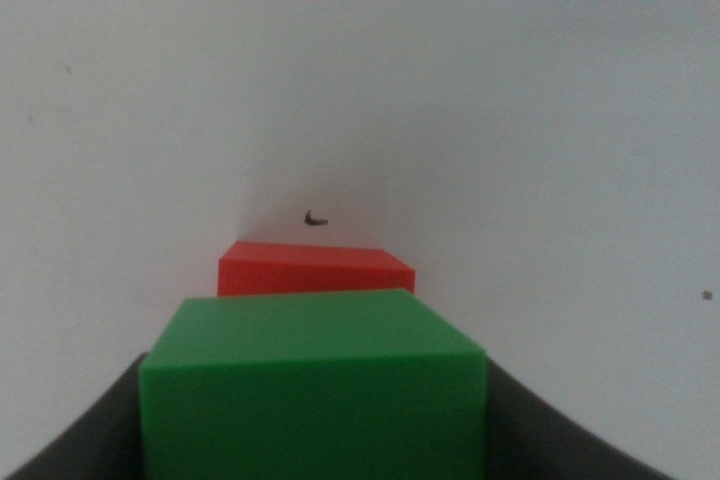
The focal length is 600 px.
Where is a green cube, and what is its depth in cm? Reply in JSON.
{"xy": [307, 386], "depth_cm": 8.6}
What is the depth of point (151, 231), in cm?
19.3
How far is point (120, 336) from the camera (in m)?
0.195
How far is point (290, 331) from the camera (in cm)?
10.5
